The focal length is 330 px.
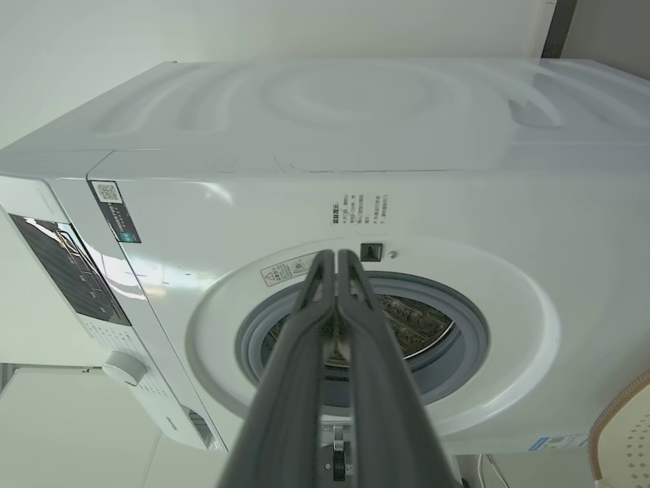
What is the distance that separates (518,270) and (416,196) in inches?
5.64

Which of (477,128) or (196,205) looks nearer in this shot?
(196,205)

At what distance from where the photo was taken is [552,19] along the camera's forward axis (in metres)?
0.690

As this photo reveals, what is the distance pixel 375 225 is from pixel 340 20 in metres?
0.629

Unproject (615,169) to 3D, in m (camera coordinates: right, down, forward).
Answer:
(0.243, -0.062, 0.267)

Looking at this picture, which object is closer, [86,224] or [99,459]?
[86,224]

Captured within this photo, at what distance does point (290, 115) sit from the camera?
0.384 m

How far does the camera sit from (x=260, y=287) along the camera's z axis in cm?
38.1

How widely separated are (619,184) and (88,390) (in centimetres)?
159.6

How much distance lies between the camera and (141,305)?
0.379 m

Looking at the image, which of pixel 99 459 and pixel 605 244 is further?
pixel 99 459

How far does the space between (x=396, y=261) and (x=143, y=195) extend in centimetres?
24.7

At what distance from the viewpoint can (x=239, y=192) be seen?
281 mm

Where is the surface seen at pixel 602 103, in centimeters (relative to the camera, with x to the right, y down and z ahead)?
(36.9, -18.7, 42.1)

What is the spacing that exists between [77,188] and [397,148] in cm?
28.0

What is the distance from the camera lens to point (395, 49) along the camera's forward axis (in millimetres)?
747

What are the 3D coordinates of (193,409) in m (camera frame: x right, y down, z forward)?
(-0.211, 0.266, 0.541)

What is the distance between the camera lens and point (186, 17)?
2.260 ft

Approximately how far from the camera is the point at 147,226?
12.06 inches

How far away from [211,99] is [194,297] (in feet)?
0.842

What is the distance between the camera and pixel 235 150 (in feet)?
1.001

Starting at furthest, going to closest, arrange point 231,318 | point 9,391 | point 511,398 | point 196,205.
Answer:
point 9,391 > point 511,398 > point 231,318 > point 196,205

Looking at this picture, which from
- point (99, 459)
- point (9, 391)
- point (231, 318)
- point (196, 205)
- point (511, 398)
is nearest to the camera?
point (196, 205)
